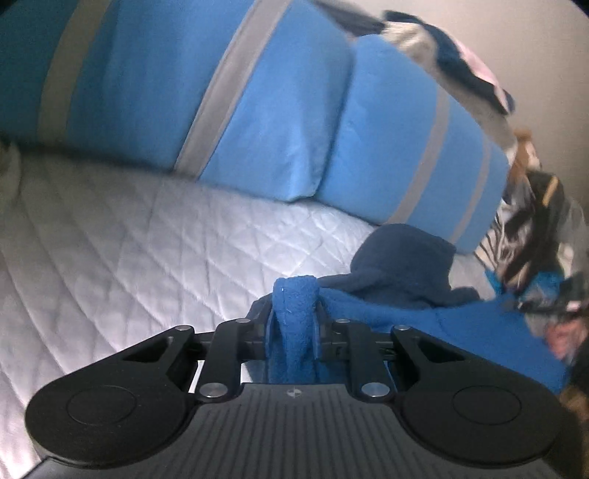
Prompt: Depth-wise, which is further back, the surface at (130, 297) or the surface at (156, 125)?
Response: the surface at (156, 125)

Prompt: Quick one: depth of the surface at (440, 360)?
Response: roughly 72 mm

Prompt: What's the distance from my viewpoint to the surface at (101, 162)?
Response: roughly 261 mm

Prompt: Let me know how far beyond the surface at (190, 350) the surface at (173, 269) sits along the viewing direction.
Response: roughly 141 mm

